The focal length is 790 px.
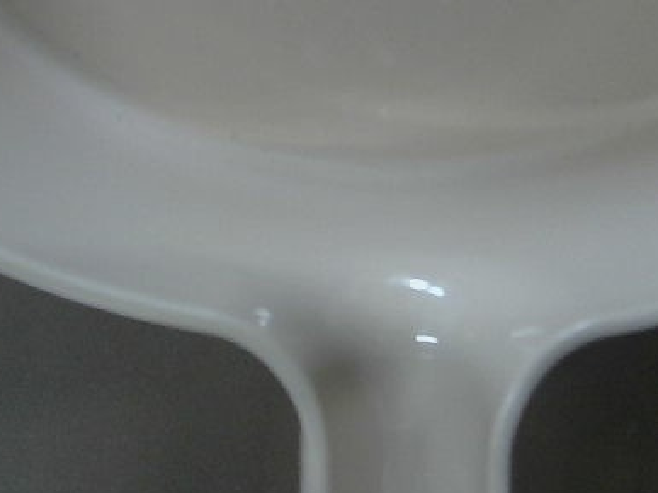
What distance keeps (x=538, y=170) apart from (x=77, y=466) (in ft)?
0.43

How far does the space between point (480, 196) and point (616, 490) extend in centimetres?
8.2

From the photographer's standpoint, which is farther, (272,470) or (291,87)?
(272,470)

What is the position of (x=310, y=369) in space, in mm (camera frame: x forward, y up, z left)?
(171, -26, 4)

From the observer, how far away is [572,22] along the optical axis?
0.541ft

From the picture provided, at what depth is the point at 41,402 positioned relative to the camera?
19.1cm

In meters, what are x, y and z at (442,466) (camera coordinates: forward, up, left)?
(0.171, -0.047, -0.024)

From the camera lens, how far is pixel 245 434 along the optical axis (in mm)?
193

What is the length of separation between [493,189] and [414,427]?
0.177ft

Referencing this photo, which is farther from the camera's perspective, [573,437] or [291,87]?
[573,437]

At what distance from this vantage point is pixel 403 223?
0.561 feet

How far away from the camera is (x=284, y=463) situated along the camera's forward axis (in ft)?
0.64

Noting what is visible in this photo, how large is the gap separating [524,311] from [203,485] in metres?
0.09

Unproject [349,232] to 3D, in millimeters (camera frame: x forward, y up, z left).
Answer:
(171, 3, -4)

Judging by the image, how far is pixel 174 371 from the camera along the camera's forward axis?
188 millimetres

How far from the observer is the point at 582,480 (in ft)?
0.64

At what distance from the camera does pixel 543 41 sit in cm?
16.6

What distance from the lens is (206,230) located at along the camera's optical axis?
0.560 feet

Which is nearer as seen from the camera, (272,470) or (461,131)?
(461,131)

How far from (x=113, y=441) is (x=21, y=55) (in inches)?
3.66

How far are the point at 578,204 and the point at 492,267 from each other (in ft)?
0.08
